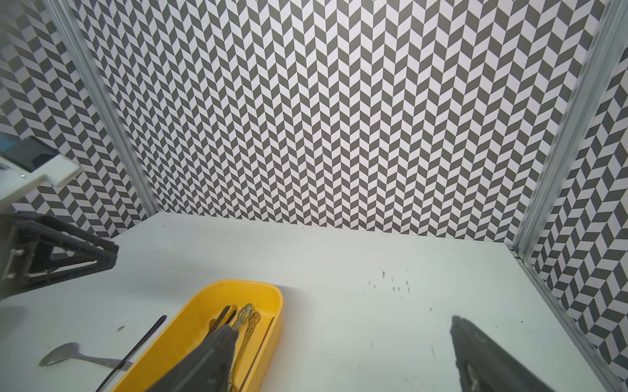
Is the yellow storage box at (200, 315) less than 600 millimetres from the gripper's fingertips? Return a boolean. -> true
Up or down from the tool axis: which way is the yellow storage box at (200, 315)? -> down
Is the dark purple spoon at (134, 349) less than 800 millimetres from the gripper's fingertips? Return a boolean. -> true
